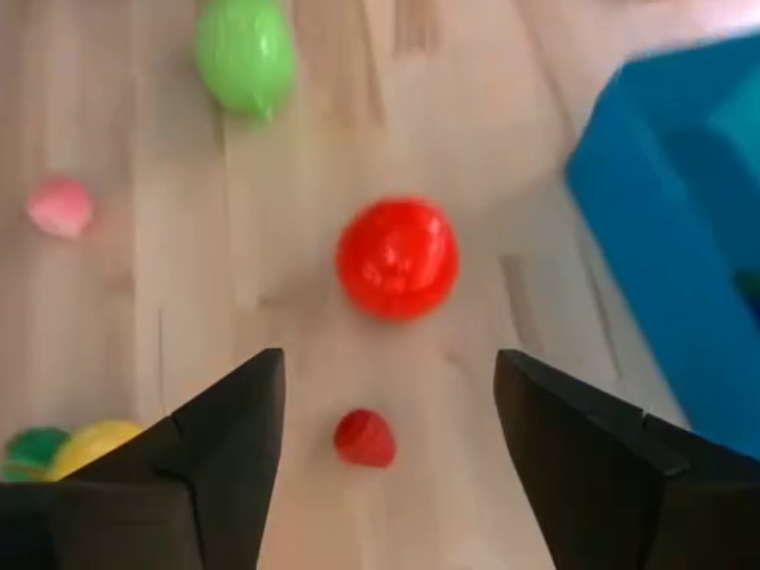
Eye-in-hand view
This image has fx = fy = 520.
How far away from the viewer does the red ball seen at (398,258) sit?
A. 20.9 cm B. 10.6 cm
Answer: A
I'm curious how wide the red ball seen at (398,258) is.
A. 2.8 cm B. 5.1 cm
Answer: B
